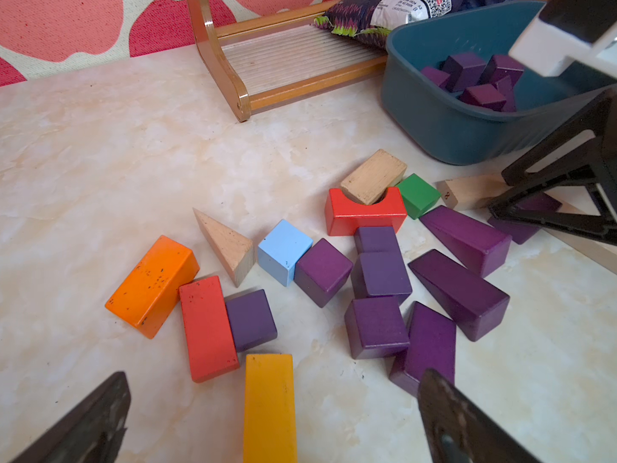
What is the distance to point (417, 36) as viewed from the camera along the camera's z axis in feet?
1.05

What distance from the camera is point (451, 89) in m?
0.34

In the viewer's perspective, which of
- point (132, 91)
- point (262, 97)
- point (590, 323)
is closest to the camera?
point (590, 323)

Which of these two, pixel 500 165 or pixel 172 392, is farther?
pixel 500 165

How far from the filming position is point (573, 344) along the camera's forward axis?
22.4 cm

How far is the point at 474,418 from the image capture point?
0.08 m

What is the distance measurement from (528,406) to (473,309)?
0.193 ft

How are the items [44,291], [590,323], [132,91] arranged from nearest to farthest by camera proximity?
1. [44,291]
2. [590,323]
3. [132,91]

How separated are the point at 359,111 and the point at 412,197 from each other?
137 mm

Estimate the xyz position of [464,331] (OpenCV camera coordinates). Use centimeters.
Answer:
(10.7, 6.5, 22.0)

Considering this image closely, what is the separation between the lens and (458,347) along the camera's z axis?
21.6cm

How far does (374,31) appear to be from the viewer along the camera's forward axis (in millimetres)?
373

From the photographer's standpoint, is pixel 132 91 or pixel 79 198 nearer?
pixel 79 198

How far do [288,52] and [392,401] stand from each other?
1.354ft

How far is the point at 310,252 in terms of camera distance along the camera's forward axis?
207 millimetres

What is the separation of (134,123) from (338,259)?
27.9 centimetres

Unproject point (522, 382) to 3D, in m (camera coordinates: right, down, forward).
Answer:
(0.134, 0.090, 0.207)

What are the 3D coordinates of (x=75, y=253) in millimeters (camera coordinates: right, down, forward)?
(-196, 18, 216)

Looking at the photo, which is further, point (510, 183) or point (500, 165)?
point (500, 165)

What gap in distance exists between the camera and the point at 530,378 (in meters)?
0.21

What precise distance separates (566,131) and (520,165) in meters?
0.04

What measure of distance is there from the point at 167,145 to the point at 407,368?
0.29 m

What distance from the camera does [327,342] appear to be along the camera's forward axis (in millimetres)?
206
